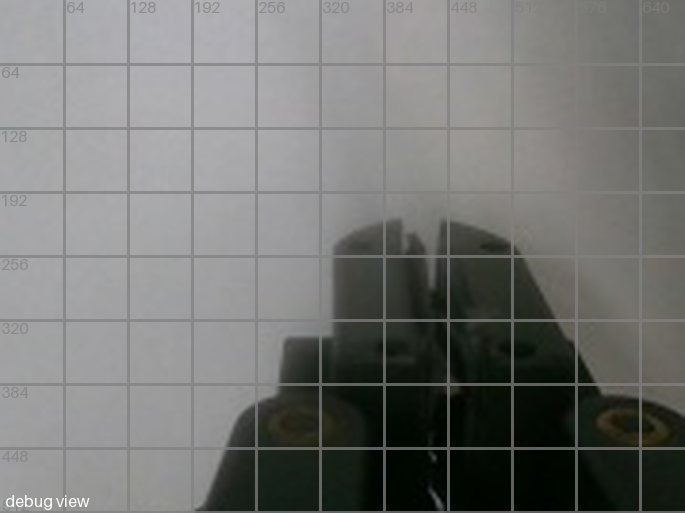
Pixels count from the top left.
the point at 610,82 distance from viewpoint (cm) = 12.9
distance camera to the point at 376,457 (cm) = 7.9
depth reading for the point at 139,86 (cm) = 13.2
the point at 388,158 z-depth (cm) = 13.0
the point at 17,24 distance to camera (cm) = 13.3
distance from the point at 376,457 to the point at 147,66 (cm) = 8.0
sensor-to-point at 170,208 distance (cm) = 13.2
